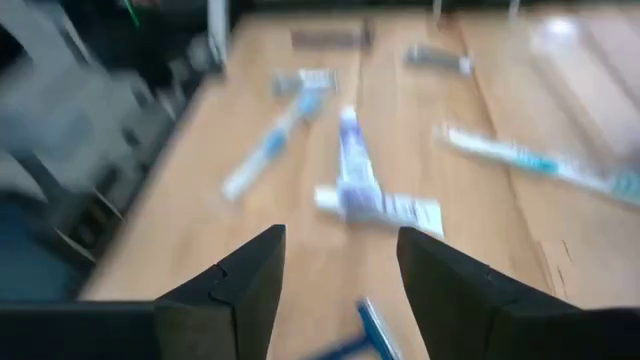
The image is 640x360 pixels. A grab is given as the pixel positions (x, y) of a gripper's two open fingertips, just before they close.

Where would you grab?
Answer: [[327, 164], [385, 168]]

